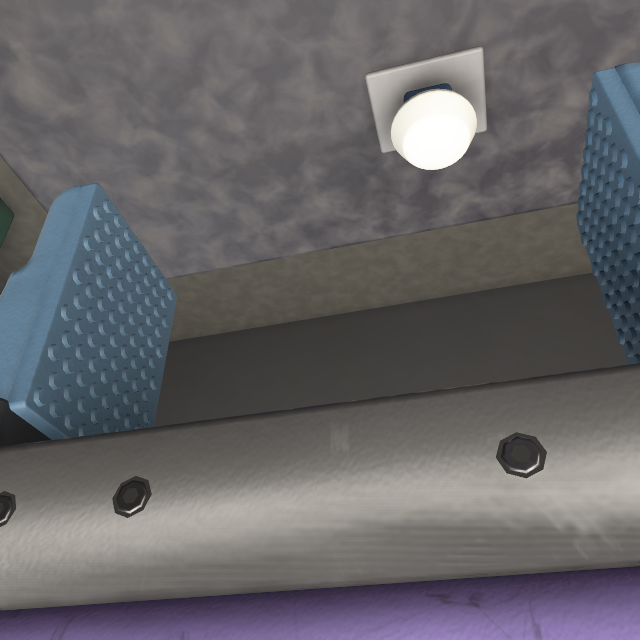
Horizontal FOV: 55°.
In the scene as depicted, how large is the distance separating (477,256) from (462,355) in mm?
329

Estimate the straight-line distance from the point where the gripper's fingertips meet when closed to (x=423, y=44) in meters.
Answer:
0.60

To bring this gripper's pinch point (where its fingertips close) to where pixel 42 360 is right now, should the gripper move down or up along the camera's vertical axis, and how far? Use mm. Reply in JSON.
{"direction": "down", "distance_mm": 31}

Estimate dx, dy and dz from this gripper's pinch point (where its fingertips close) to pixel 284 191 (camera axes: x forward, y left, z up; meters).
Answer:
(0.688, 0.053, 0.148)

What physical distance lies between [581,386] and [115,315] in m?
0.09

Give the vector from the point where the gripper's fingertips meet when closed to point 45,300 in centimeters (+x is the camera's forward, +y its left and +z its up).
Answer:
(-2.3, 5.3, -2.1)

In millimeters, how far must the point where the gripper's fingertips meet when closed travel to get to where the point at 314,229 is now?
752

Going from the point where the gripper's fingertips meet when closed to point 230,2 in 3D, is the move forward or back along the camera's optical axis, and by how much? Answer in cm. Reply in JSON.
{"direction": "forward", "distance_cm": 49.0}

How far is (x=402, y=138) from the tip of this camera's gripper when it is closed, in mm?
564

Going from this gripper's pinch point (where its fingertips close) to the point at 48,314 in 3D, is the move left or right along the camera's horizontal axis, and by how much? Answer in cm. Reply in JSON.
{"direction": "left", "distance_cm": 5.2}

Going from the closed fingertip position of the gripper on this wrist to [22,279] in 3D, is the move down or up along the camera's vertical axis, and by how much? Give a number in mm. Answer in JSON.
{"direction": "down", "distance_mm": 17}

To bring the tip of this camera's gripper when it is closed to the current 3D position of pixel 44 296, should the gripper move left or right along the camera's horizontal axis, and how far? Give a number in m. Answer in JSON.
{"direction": "left", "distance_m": 0.054}

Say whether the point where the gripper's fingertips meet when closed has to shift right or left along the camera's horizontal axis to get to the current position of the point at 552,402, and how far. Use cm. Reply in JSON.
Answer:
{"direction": "right", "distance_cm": 1.9}

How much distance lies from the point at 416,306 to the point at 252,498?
6.996 feet

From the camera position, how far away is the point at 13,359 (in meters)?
0.10

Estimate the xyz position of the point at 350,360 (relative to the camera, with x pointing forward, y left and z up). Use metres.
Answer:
(2.103, -0.105, -0.140)

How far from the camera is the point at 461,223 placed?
34.15 inches

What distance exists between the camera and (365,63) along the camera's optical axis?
672 mm

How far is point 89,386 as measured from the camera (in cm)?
11.0

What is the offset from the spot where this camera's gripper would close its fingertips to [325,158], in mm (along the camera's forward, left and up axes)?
(645, -1, 181)
